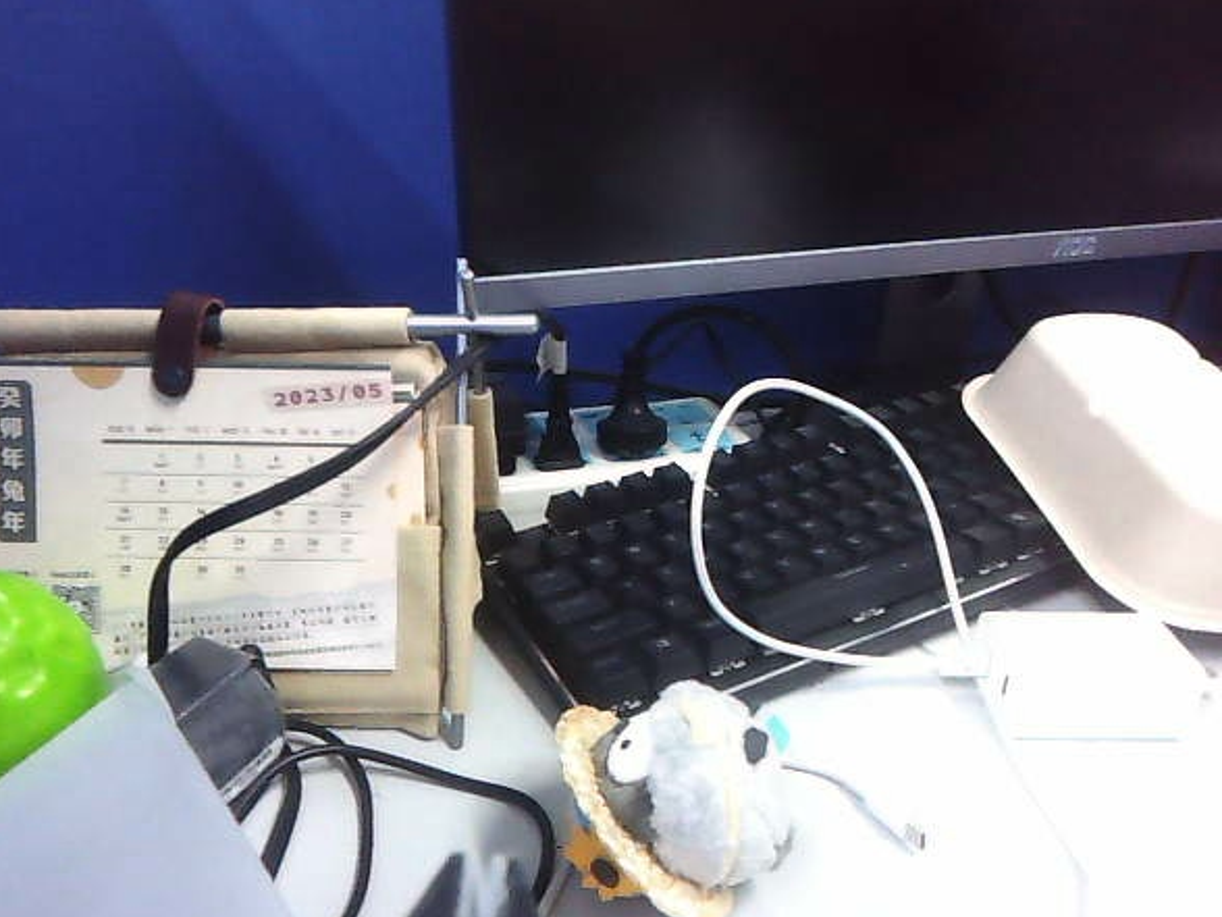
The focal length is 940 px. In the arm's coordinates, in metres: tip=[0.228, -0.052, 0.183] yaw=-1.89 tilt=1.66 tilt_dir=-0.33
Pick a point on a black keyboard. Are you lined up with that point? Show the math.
Black keyboard: at (817, 543)
Spot straight below the gripper: below the picture
Gap right in the picture ~ 0.108 m
Gap up in the picture ~ 0.301 m
Picture right, in the arm's axes = (cos(yaw), sin(yaw)) = (cos(-1.89), sin(-1.89)) = (-0.314, -0.949)
Picture up, in the arm's axes = (-sin(yaw), cos(yaw)) = (0.949, -0.314)
Move = gap right * picture right + gap up * picture up = 0.108 * (-0.314, -0.949) + 0.301 * (0.949, -0.314) = (0.252, -0.197) m
Target = tip + move = (0.228, -0.052) + (0.252, -0.197) = (0.480, -0.249) m
Length of the move = sqrt(0.252**2 + (-0.197)**2) = 0.320 m
Lined up (within 0.02 m)? 0.320 >= 0.02, so no
